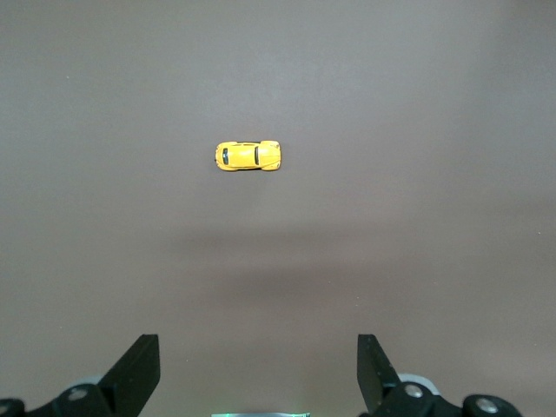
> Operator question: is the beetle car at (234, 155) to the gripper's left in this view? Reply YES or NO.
YES
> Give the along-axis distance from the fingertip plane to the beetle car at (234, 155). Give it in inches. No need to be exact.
About 15 inches
